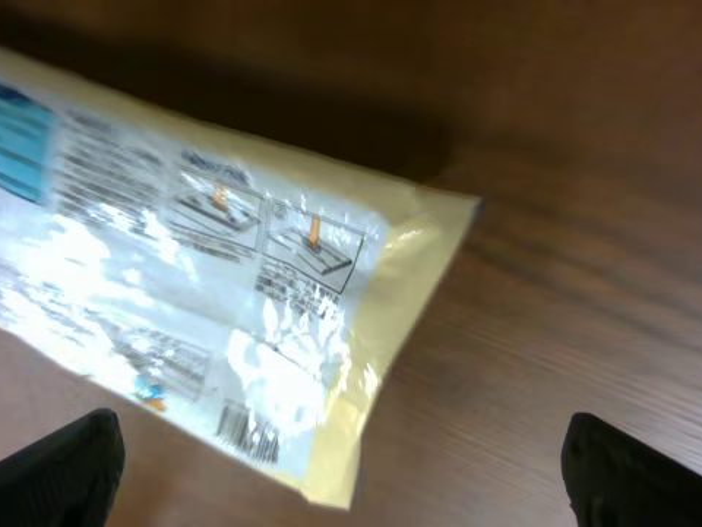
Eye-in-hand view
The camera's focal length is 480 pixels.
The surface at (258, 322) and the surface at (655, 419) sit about 14.2 cm from each other.
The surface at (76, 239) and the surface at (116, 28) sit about 8.4 cm from each other.
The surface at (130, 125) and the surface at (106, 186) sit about 2.3 cm from each other.
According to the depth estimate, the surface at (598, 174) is 14.8 cm from the camera.
